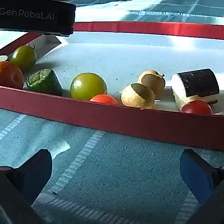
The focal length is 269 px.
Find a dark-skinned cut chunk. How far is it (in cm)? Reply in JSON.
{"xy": [198, 84], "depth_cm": 22.1}
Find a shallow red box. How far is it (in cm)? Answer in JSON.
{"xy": [155, 124], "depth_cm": 19.7}
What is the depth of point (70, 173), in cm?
19.2
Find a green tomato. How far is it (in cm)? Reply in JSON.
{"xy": [23, 56], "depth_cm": 34.5}
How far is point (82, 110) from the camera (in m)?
0.220
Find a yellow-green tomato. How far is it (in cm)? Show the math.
Position in the image: (88, 86)
Opposite edges: (70, 86), (106, 86)
Apparent span = 106 - 70 = 36 px
True span ≈ 3.5 cm
Distance from the camera = focal length × true span / apparent span = 269 × 3.5 / 36 = 26.2 cm
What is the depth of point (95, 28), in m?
0.398
